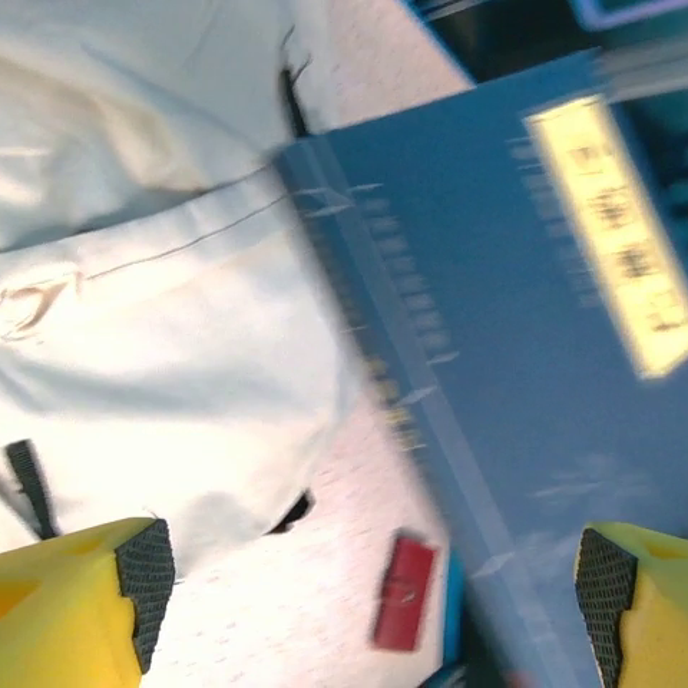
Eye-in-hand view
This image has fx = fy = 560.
**Question:** Should a stitched panorama frame go on the left or right edge to reveal more space on the side of the gripper opposite the book at (533, 330)? Return JSON.
**Answer:** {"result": "left"}

**Question:** If the robot shifts sideways to the camera's left, does it go away from or toward the book at (533, 330)? Return JSON.
**Answer:** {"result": "away from"}

